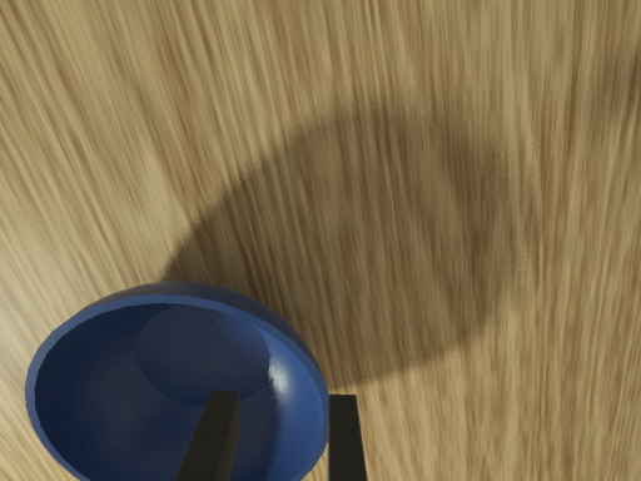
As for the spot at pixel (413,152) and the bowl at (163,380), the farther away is the bowl at (163,380).
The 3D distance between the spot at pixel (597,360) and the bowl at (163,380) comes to 19 centimeters.
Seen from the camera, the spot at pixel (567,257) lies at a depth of 16 centimeters.
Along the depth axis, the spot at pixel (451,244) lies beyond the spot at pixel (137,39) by 3 centimeters.
